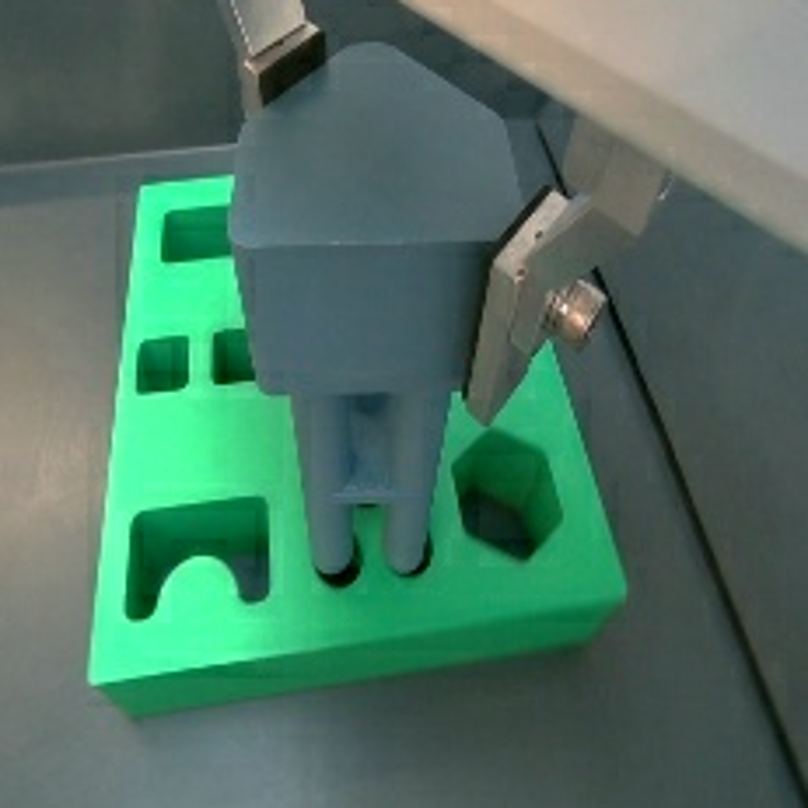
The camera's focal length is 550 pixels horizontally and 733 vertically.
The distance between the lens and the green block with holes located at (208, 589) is 23.3 cm.
